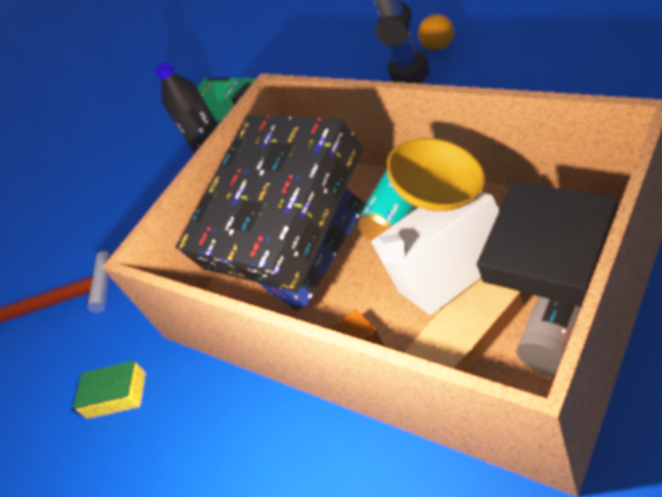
dist the box at <466, 327> to point <622, 232>?
=> 22.4 centimetres.
Let me know how far beyond point <582, 394> point <145, 198> sits along the viewing direction.
=> 62.5 centimetres.
Tell me the distance from the viewpoint to the hammer at <42, 301>.
=> 116.7 centimetres.
